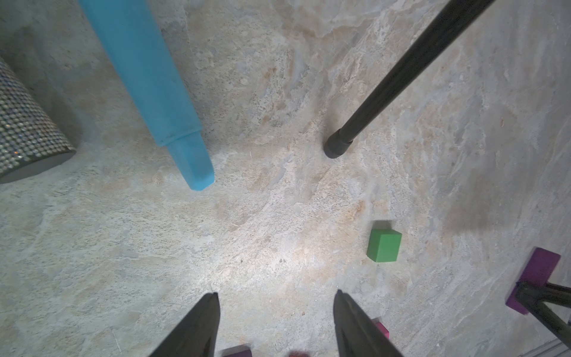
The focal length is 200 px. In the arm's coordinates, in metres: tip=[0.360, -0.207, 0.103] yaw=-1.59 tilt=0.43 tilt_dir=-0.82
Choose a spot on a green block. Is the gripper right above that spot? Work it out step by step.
Green block: at (383, 241)
Where the gripper would land: (247, 230)
Error right in the image: about 0.139 m
Error up in the image: about -0.022 m
Image right, in the arm's axes = (cos(yaw), sin(yaw)) = (cos(-1.59), sin(-1.59)) = (-0.019, -1.000)
Image up, in the arm's axes = (-sin(yaw), cos(yaw)) = (1.000, -0.019)
Move = error right * image right + error up * image up = 0.139 * (-0.019, -1.000) + (-0.022) * (1.000, -0.019) = (-0.025, -0.139) m
New position = tip + move = (0.360, -0.207) + (-0.025, -0.139) = (0.335, -0.346) m
Distance to move = sqrt((-0.025)^2 + (-0.139)^2) = 0.141 m
Lined up (within 0.02 m)? 0.141 >= 0.02, so no
